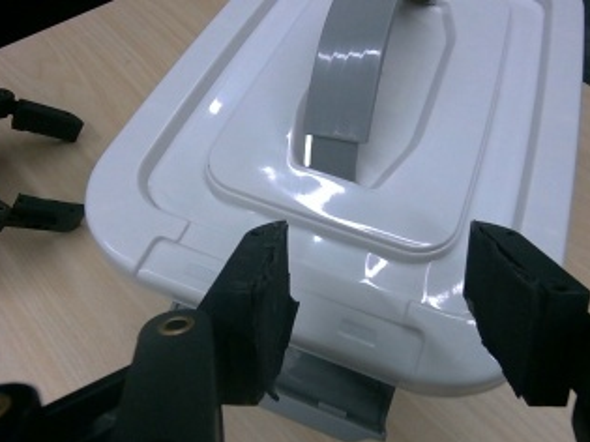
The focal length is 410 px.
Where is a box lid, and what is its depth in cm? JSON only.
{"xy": [227, 141], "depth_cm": 15.5}
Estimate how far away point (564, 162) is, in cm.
15.2
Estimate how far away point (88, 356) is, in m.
0.242
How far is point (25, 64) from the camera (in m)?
0.361
